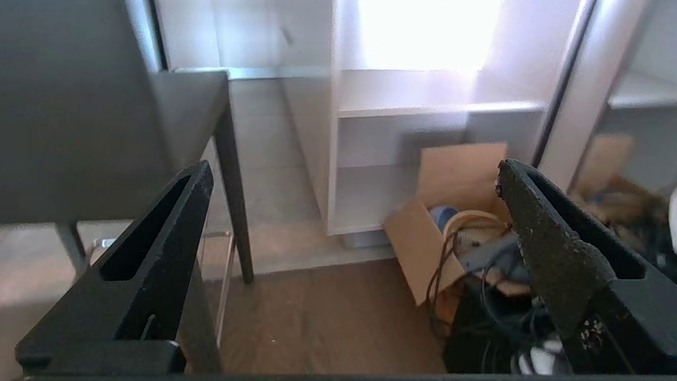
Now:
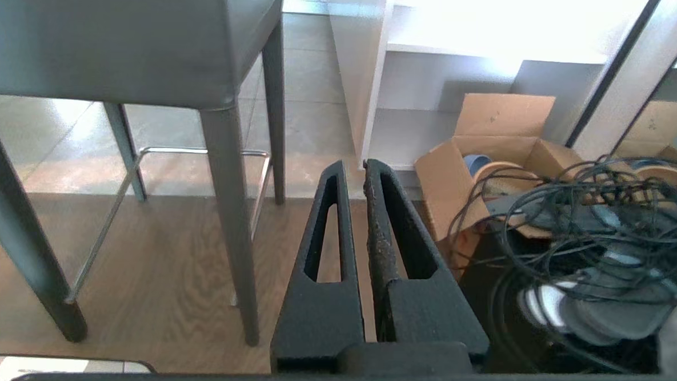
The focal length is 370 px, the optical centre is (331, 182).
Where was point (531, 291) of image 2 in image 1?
[521, 358]
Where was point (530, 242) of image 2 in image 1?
[511, 301]
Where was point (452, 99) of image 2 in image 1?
[410, 152]
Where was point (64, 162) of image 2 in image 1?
[3, 268]
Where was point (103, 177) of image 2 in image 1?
[49, 277]
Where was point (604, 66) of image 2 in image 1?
[544, 111]
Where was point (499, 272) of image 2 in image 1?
[485, 339]
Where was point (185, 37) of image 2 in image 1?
[115, 151]
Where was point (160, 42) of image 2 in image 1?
[87, 159]
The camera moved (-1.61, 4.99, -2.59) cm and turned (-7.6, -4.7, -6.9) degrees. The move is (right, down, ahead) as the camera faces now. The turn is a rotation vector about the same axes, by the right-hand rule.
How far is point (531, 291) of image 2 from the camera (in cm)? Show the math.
Match in image 1: (521, 358)
Lens distortion: small
Without the rotation = (521, 358) rotated by (7.6, 4.7, 6.9) degrees = (529, 330)
Parallax in y = 330 − 291 = 39 px
Pixels from centre = 330 − 182 = 148 px
Depth = (focal length × move down − pixels from centre × move ahead) ÷ parallax = (370 × 4.99 − 148 × (-2.59)) ÷ 39 = (1846.3 − (-383.32)) ÷ 39 = 2229.62 ÷ 39 = 57.2 cm
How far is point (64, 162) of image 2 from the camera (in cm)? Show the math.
Match in image 1: (3, 268)
Lens distortion: small
Without the rotation = (3, 268) rotated by (7.6, 4.7, 6.9) degrees = (53, 179)
Parallax in y = 179 − 162 = 17 px
Pixels from centre = 179 − 182 = -3 px
Depth = (focal length × move down − pixels from centre × move ahead) ÷ parallax = (370 × 4.99 − (-3) × (-2.59)) ÷ 17 = (1846.3 − 7.77) ÷ 17 = 1838.53 ÷ 17 = 108.1 cm
